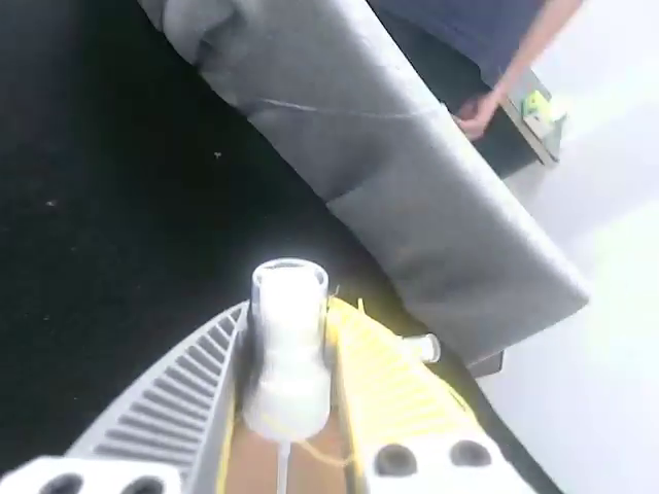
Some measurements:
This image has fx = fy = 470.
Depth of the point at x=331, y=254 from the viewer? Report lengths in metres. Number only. 0.527
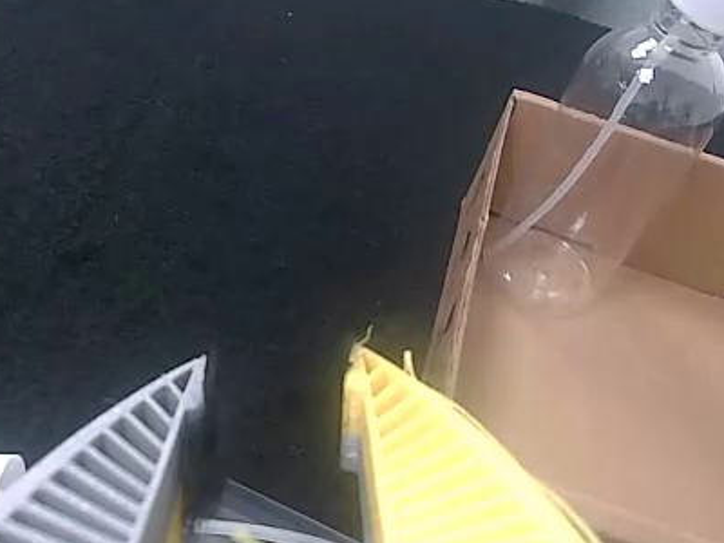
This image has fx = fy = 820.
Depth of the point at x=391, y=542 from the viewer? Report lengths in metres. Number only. 0.096
